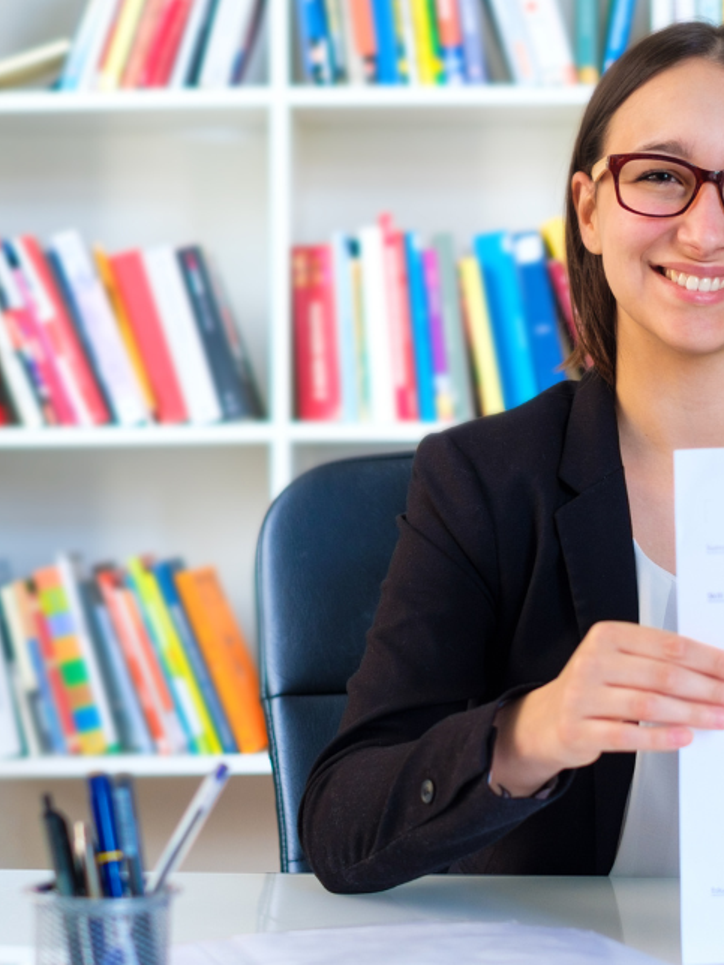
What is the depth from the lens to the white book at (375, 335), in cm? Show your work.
Edges: (370, 224), (384, 422)
Actual span across the view: about 29.5 cm
Apparent span = sqrt((384 - 370)^2 + (422 - 224)^2) = 198 px
Focal length: about 1380 px
Depth = focal length * actual span / apparent span = 1380 * 29.5 / 198 = 205.6 cm
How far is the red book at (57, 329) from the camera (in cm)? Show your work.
Edges: (20, 235), (102, 425)
Actual span across the view: about 31.2 cm
Apparent span = sqrt((102 - 20)^2 + (425 - 235)^2) = 207 px
Depth = focal length * actual span / apparent span = 1380 * 31.2 / 207 = 208.0 cm
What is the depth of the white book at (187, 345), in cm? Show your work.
Edges: (156, 246), (208, 424)
Actual span across the view: about 27.9 cm
Apparent span = sqrt((208 - 156)^2 + (424 - 246)^2) = 185 px
Depth = focal length * actual span / apparent span = 1380 * 27.9 / 185 = 208.1 cm
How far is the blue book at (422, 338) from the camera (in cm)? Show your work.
Edges: (411, 230), (428, 422)
Actual span across the view: about 28.6 cm
Apparent span = sqrt((428 - 411)^2 + (422 - 230)^2) = 193 px
Depth = focal length * actual span / apparent span = 1380 * 28.6 / 193 = 204.5 cm
